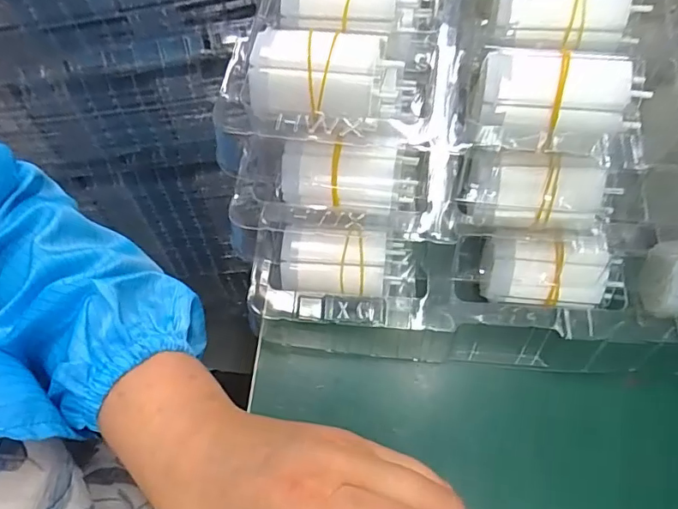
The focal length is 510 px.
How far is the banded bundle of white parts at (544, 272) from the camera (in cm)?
26.1
